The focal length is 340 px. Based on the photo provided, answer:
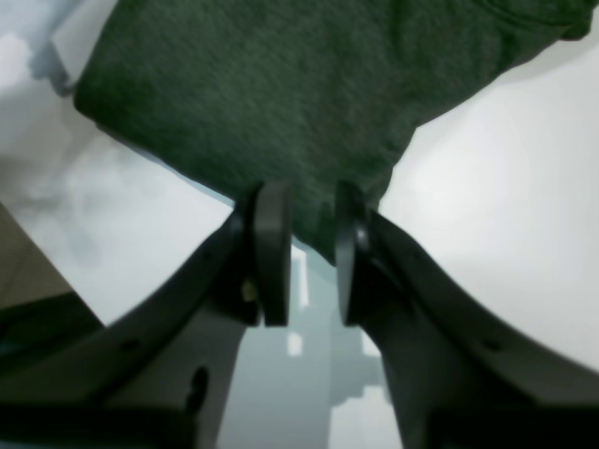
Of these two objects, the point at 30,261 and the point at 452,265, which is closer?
the point at 452,265

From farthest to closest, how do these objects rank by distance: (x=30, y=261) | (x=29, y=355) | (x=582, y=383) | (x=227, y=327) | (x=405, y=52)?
(x=30, y=261), (x=29, y=355), (x=405, y=52), (x=227, y=327), (x=582, y=383)

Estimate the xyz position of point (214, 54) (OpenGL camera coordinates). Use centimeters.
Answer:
(-4.2, 8.4, -17.4)

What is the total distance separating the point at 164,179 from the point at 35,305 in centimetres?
19.9

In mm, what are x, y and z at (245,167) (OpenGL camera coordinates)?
(-26, 28, -172)

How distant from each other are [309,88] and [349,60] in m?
0.02

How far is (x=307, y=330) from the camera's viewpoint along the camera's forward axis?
0.19 meters

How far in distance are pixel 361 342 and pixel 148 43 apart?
0.619 ft

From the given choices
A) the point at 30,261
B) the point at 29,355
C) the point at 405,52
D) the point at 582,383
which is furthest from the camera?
the point at 30,261

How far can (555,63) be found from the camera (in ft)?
0.53

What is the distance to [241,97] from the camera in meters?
0.17

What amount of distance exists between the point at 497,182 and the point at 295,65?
4.60 inches

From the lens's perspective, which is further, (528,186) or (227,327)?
(528,186)

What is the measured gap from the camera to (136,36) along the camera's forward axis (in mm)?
179

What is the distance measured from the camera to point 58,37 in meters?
0.21

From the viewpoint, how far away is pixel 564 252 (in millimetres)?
160

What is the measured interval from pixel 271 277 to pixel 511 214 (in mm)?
138

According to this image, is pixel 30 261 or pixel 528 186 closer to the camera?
pixel 528 186

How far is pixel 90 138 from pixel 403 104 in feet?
0.58

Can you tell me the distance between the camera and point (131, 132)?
0.18m

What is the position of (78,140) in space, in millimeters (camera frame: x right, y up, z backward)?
(-127, 49, -210)

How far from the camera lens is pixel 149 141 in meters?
0.18

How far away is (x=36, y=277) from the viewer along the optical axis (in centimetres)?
103.9
